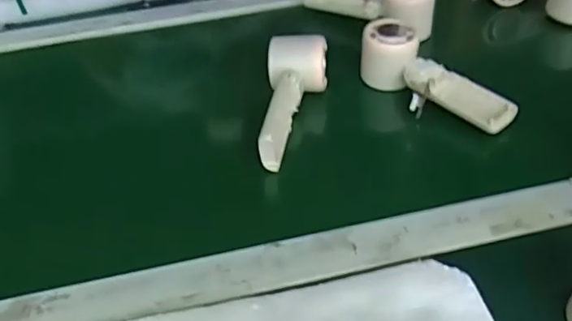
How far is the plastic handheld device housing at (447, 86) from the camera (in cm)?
51.8
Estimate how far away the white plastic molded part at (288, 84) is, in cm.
51.7
